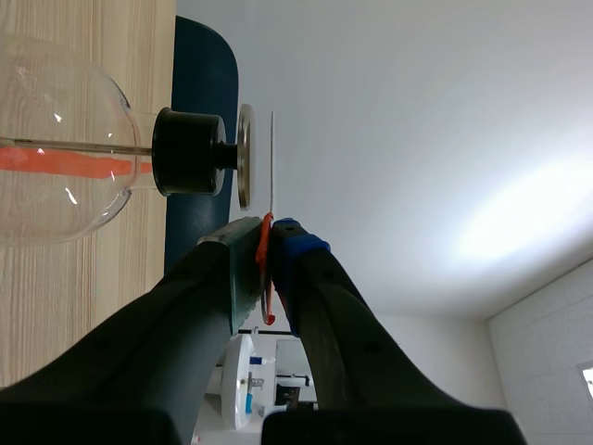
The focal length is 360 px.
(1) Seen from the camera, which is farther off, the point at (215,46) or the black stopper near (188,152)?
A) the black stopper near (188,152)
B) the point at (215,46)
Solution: B) the point at (215,46)
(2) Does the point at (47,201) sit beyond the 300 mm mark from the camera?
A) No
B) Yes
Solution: A) No
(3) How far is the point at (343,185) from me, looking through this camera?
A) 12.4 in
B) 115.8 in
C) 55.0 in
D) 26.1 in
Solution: C) 55.0 in
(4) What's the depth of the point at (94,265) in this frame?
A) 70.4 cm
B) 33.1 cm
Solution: B) 33.1 cm
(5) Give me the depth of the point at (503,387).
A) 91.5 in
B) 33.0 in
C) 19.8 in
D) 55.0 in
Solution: A) 91.5 in
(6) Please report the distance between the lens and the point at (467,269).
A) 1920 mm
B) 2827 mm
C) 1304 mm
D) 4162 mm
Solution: A) 1920 mm
